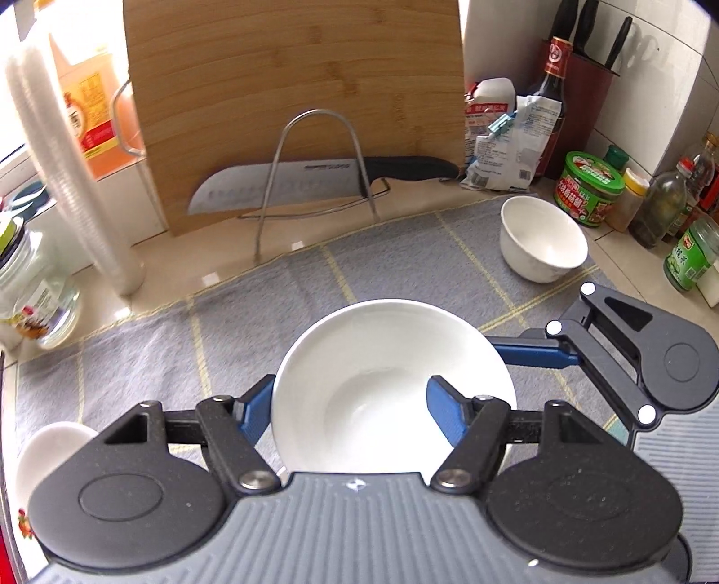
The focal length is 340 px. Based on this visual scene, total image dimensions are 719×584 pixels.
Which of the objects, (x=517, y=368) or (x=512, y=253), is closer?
(x=517, y=368)

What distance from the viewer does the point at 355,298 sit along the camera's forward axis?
320 mm

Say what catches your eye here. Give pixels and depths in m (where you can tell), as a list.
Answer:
- grey checked mat (148, 360): 0.269 m
- wire rack (315, 171)
- knife (279, 189): 0.307 m
- bamboo board (292, 90): 0.262 m
- smaller white bowl (542, 245): 0.364 m

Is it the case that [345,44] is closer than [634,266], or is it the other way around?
[345,44]

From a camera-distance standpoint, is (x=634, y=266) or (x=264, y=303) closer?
(x=264, y=303)

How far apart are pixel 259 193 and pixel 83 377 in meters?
0.264

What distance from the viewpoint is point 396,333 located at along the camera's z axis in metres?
0.164

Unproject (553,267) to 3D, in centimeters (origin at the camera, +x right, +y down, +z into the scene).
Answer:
(19.5, -3.2, 28.8)

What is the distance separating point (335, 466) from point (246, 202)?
254 mm

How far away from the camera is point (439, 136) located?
350mm

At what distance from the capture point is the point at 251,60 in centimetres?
23.0

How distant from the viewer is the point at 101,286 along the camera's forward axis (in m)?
0.322

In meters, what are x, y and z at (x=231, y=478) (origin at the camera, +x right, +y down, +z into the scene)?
(-0.026, 0.037, 0.060)

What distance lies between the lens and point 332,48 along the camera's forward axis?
0.251 meters

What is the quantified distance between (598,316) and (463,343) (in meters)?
0.069

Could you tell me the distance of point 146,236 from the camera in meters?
0.364

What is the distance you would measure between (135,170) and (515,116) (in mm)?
464

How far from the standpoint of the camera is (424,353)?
16.4 cm
